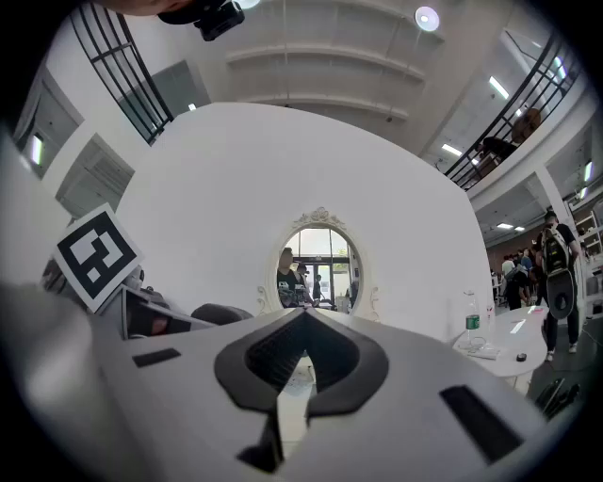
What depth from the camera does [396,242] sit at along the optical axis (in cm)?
75.3

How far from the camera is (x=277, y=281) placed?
706 mm

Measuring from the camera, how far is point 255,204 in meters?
0.790

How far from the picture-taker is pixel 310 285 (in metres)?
0.720

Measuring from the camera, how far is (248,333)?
0.216ft

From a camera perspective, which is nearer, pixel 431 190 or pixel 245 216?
pixel 245 216

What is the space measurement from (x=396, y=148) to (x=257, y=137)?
125.9 cm

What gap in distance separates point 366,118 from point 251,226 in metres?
5.016

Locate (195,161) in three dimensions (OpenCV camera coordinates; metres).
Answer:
(-0.865, -0.626, 0.888)

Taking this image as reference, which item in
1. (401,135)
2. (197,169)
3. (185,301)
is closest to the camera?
(185,301)

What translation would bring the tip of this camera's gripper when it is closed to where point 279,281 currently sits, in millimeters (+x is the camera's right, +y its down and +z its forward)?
(-120, 163, 600)

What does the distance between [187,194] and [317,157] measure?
3.115 ft

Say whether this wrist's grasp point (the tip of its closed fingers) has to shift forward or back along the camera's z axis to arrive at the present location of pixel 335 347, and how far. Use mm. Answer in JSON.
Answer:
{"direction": "back", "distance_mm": 38}

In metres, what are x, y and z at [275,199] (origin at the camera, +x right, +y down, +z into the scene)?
(-0.167, -0.239, 0.807)

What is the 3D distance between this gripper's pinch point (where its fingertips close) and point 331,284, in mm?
665

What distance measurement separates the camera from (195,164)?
0.878 m

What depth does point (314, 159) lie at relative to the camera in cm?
92.9

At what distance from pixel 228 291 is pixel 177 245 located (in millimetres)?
442

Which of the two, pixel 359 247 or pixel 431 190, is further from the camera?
pixel 431 190

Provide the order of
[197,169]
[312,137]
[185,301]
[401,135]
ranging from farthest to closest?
1. [401,135]
2. [312,137]
3. [197,169]
4. [185,301]

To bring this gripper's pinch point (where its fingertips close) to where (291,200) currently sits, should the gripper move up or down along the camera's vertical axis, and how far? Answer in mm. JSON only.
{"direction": "up", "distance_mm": 279}

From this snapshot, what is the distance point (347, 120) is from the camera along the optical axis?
3.330 metres

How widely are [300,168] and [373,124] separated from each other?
4.408m

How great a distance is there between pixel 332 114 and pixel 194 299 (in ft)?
16.487

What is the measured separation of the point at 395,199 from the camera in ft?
2.818

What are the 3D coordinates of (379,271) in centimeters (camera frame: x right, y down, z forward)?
(39.6, 16.8, 69.2)

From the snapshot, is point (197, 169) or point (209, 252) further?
point (197, 169)
